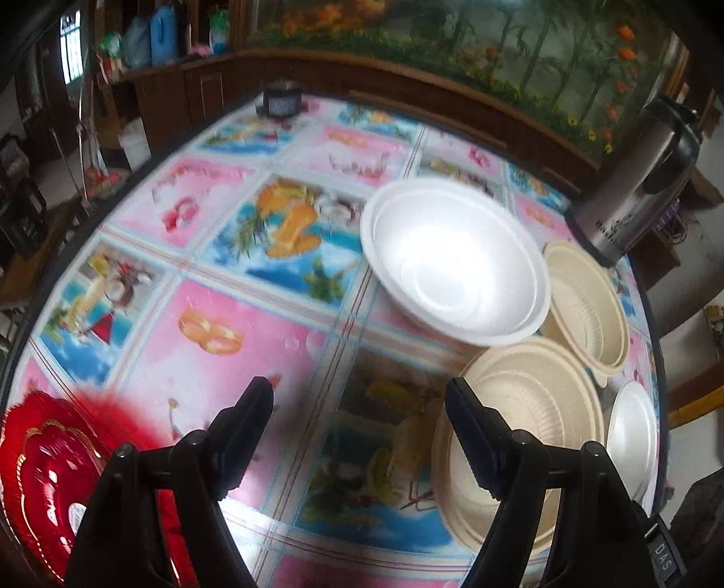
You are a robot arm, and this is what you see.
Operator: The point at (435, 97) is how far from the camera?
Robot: The point at (435, 97) appears at a camera distance of 79.9 cm.
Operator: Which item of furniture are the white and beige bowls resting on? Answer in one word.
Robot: Table
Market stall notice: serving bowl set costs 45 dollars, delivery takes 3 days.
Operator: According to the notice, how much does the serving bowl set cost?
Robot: 45 dollars
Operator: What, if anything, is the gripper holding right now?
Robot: Nothing
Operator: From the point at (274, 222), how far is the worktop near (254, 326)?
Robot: From the point at (274, 222) to the worktop near (254, 326) it is 9.9 cm.
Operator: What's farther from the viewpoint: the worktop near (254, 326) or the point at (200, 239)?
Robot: Seen from the camera, of the worktop near (254, 326) and the point at (200, 239) the further one is the point at (200, 239).
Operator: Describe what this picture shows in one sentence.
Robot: A black gripper reaches over a table with a colourful fruit-and-beach patterned cloth, on which sit white and beige bowls, a shiny red dish and a metal flask, with a fish-themed panel in the background.
